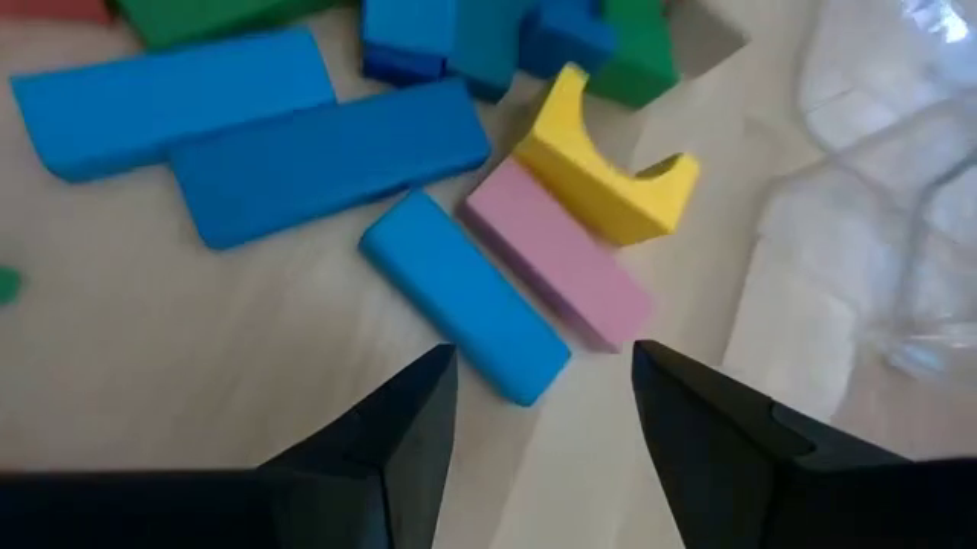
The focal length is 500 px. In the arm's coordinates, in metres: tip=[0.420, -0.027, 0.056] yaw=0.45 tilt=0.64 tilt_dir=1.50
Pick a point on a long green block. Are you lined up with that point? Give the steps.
Long green block: at (635, 77)
Going straight down, the gripper lands at: (472, 362)
Error right in the image ≈ 0.056 m
Error up in the image ≈ 0.103 m
Image right, in the arm's axes = (cos(yaw), sin(yaw)) = (cos(0.45), sin(0.45)) = (0.900, 0.435)
Image up, in the arm's axes = (-sin(yaw), cos(yaw)) = (-0.435, 0.900)
Move = error right × image right + error up × image up = 0.056 × (0.900, 0.435) + 0.103 × (-0.435, 0.900) = (0.006, 0.117) m
Target = tip + move = (0.420, -0.027) + (0.006, 0.117) = (0.426, 0.090) m
Distance to move = √(0.006² + 0.117²) = 0.117 m
Lined up (within 0.02 m)? 0.117 ≥ 0.02, so no
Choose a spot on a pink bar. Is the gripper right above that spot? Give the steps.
Pink bar: at (513, 214)
Going straight down, the gripper lands at: (472, 362)
Error right in the image ≈ 0.012 m
Error up in the image ≈ 0.048 m
Image right, in the arm's axes = (cos(yaw), sin(yaw)) = (cos(0.45), sin(0.45)) = (0.900, 0.435)
Image up, in the arm's axes = (-sin(yaw), cos(yaw)) = (-0.435, 0.900)
Move = error right × image right + error up × image up = 0.012 × (0.900, 0.435) + 0.048 × (-0.435, 0.900) = (-0.010, 0.048) m
Target = tip + move = (0.420, -0.027) + (-0.010, 0.048) = (0.410, 0.021) m
Distance to move = √((-0.010)² + 0.048²) = 0.049 m
Lined up (within 0.02 m)? 0.049 ≥ 0.02, so no
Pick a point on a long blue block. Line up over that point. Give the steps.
Long blue block: at (290, 168)
Going straight down, the gripper lands at: (472, 362)
Error right in the image ≈ -0.057 m
Error up in the image ≈ 0.055 m
Image right, in the arm's axes = (cos(yaw), sin(yaw)) = (cos(0.45), sin(0.45)) = (0.900, 0.435)
Image up, in the arm's axes = (-sin(yaw), cos(yaw)) = (-0.435, 0.900)
Move = error right × image right + error up × image up = -0.057 × (0.900, 0.435) + 0.055 × (-0.435, 0.900) = (-0.075, 0.025) m
Target = tip + move = (0.420, -0.027) + (-0.075, 0.025) = (0.345, -0.002) m
Distance to move = √((-0.075)² + 0.025²) = 0.079 m
Lined up to begin with (within 0.02 m)? 0.079 ≥ 0.02, so no
